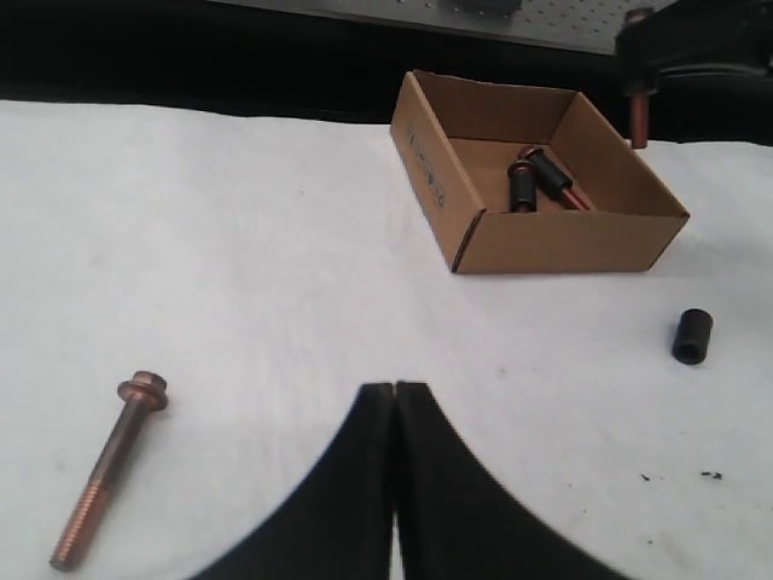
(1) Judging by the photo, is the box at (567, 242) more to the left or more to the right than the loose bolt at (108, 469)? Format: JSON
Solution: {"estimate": "right"}
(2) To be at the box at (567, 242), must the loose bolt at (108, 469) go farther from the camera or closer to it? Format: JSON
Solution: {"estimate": "farther"}
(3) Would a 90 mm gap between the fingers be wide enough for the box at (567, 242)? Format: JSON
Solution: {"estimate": false}
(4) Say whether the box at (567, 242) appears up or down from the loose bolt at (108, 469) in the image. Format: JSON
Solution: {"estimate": "up"}
